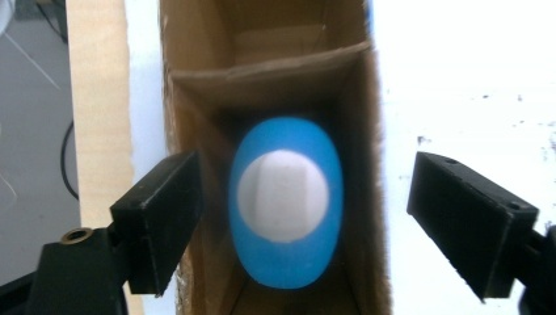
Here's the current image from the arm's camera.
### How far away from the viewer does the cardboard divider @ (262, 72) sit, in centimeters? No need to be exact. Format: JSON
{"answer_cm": 14}

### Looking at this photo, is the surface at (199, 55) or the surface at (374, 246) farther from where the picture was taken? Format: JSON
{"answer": "surface at (199, 55)"}

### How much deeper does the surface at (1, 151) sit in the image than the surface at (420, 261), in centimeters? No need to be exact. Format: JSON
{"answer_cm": 88}

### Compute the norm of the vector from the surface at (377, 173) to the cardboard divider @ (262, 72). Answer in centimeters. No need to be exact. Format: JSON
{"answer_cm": 7}

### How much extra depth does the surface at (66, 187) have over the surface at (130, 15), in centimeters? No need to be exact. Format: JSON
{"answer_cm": 79}

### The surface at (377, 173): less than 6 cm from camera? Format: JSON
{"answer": false}

